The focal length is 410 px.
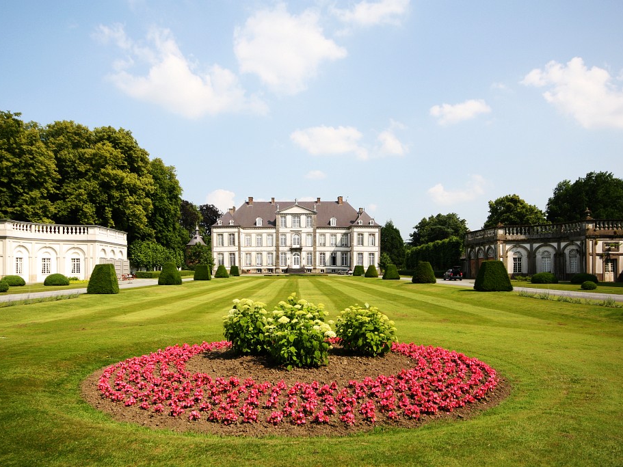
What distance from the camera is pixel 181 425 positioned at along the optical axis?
5.33 metres

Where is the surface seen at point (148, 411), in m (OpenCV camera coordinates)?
(-2.35, 2.55, 5.76)

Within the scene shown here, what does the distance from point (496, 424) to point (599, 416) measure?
1488 mm

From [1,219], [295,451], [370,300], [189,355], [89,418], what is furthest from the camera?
[1,219]

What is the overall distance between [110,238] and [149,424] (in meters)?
42.6

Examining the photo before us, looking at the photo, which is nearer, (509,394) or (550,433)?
(550,433)

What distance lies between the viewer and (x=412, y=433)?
17.0 ft

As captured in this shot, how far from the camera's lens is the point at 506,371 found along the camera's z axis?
7796mm

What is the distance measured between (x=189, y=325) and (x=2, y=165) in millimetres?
33836

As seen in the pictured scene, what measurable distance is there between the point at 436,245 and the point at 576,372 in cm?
5717

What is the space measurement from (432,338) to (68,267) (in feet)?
129

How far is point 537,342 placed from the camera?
10333 millimetres

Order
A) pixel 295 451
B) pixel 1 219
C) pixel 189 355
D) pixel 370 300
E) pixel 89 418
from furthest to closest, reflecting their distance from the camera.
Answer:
1. pixel 1 219
2. pixel 370 300
3. pixel 189 355
4. pixel 89 418
5. pixel 295 451

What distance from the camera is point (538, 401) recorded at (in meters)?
6.24

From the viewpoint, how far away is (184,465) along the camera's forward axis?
13.9 feet

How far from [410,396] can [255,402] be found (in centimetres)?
236

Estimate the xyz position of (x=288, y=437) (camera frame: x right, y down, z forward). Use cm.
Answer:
(-28, 255, 506)

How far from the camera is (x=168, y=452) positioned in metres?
4.50

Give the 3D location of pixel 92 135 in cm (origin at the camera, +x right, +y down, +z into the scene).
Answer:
(-2490, -1111, 4545)

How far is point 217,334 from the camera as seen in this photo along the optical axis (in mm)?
11284

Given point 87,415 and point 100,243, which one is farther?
point 100,243

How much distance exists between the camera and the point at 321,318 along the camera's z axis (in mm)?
7155

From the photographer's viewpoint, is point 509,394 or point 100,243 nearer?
point 509,394
